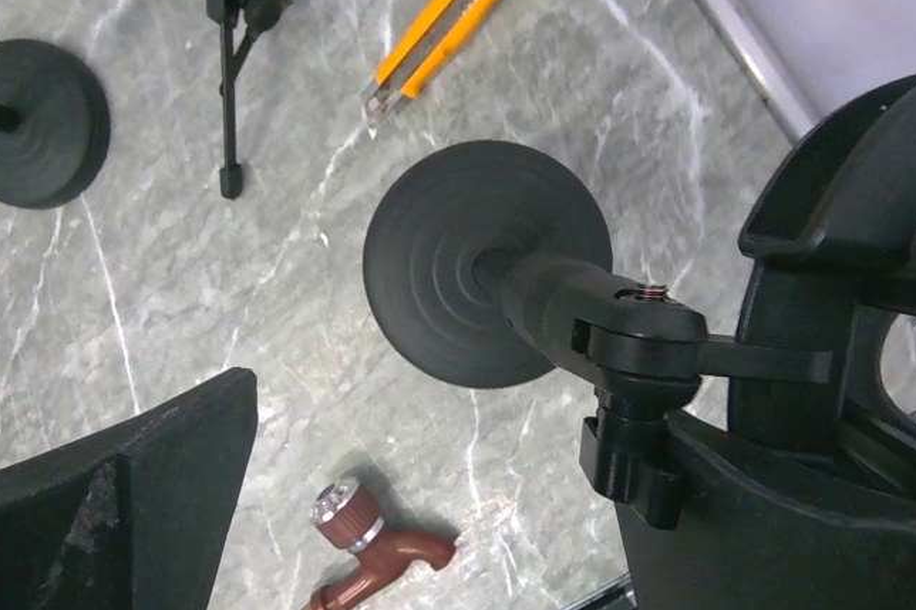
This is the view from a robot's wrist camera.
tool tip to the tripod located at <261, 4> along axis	24.7 cm
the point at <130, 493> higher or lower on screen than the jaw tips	lower
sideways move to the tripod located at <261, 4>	left by 9.3 cm
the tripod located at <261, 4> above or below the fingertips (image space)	above
